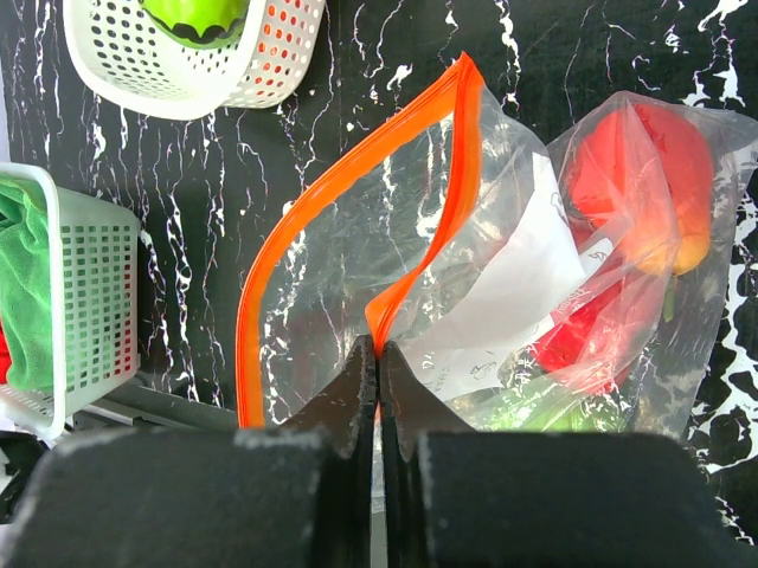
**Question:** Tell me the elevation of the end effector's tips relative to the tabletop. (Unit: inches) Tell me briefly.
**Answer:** I'd estimate 7.1 inches.

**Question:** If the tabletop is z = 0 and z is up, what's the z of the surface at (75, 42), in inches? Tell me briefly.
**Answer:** Its height is 3.3 inches.

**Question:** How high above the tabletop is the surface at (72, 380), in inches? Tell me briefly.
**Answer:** It's 3.6 inches up.

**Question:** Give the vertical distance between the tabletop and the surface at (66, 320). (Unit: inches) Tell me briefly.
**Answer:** It's 3.8 inches up.

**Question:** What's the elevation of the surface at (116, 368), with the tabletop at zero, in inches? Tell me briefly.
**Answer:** It's 1.4 inches up.

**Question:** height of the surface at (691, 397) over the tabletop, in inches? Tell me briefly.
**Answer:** It's 0.0 inches up.

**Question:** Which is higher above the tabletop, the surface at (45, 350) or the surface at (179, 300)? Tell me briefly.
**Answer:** The surface at (45, 350) is higher.

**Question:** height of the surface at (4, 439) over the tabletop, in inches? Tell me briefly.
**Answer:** It's 4.9 inches up.

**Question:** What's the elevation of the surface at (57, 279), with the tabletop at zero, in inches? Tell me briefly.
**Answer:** It's 4.1 inches up.

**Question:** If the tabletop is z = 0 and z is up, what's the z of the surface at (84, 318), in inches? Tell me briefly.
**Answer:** Its height is 3.0 inches.

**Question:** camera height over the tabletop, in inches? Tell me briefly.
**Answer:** The camera is at 12.0 inches.

